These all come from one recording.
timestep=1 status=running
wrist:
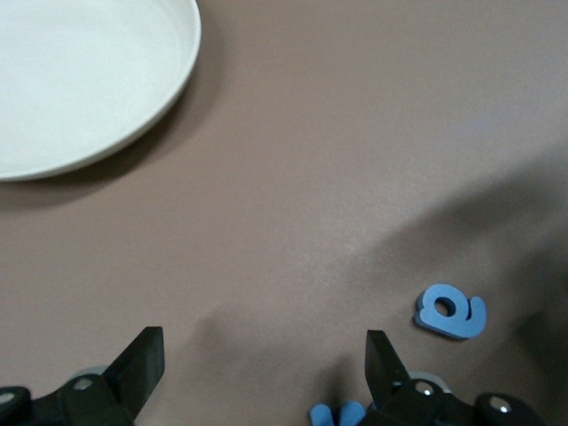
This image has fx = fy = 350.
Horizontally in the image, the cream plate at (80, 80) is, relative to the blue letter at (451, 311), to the left.
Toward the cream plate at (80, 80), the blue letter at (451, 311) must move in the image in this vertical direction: up.
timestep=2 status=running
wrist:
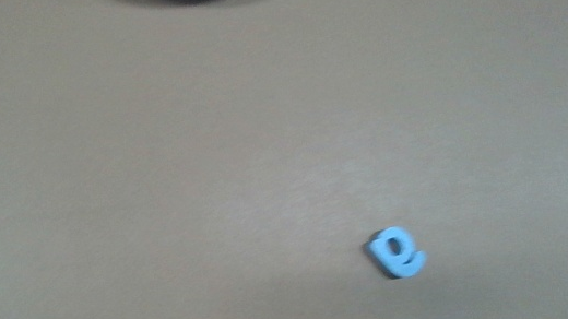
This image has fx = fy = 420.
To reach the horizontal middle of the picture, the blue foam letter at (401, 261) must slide left.
